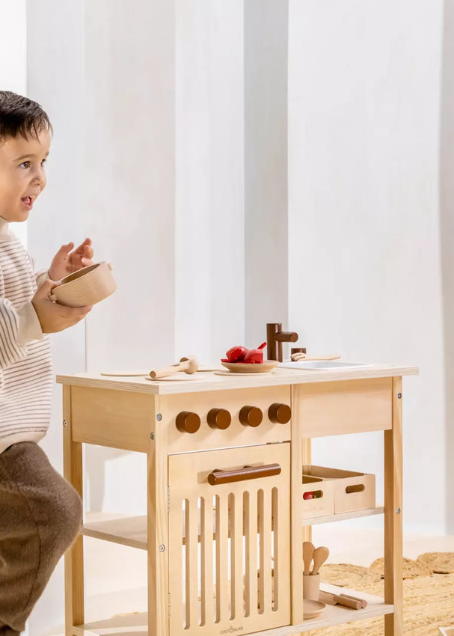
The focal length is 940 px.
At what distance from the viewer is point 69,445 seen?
203 centimetres

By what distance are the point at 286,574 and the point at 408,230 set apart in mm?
1829

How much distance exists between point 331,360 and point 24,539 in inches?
39.6

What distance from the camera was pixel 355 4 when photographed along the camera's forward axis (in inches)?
138

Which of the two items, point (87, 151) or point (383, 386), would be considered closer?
point (383, 386)

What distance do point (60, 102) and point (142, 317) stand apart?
874 millimetres

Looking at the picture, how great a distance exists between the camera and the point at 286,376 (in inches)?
76.6

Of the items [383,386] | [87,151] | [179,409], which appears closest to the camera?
[179,409]

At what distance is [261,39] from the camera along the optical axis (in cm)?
359

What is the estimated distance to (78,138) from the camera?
255cm

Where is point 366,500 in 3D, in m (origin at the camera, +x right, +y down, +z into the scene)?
(0.33, 0.43, 2.22)

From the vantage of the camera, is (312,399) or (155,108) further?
(155,108)

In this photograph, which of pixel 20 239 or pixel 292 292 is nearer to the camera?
pixel 20 239

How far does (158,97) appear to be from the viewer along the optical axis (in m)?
3.12

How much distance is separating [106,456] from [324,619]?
1.23m

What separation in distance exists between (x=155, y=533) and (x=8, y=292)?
539mm

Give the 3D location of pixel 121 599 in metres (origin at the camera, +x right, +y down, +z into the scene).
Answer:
(-0.30, 0.80, 2.64)

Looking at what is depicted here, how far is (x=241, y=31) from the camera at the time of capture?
3.63 m

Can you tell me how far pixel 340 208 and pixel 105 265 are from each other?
2.05 meters

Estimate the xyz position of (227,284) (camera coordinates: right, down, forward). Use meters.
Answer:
(0.00, -0.13, 3.57)

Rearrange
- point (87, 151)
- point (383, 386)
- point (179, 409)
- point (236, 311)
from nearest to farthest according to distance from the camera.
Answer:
point (179, 409), point (383, 386), point (87, 151), point (236, 311)

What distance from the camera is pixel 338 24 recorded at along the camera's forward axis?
3.52 m

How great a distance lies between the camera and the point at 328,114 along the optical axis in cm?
354
